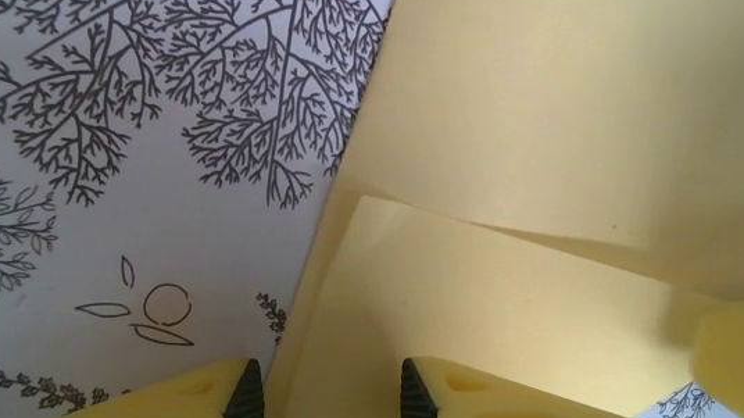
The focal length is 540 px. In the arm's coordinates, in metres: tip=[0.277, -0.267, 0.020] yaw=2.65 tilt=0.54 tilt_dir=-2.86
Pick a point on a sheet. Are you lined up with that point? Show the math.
Sheet: at (539, 57)
Spot straight below the gripper: (319, 368)
Offset right in the picture ≈ 0.049 m
Offset up in the picture ≈ 0.058 m
Picture right, in the arm's axes = (cos(yaw), sin(yaw)) = (cos(2.65), sin(2.65)) = (-0.882, 0.472)
Picture up, in the arm's axes = (-sin(yaw), cos(yaw)) = (-0.472, -0.882)
Move = offset right * picture right + offset up * picture up = 0.049 * (-0.882, 0.472) + 0.058 * (-0.472, -0.882) = (-0.071, -0.028) m
Goal = tip + move = (0.277, -0.267) + (-0.071, -0.028) = (0.206, -0.295) m
Length of the move = sqrt((-0.071)^2 + (-0.028)^2) = 0.076 m
Lined up (within 0.02 m)? 0.076 >= 0.02, so no
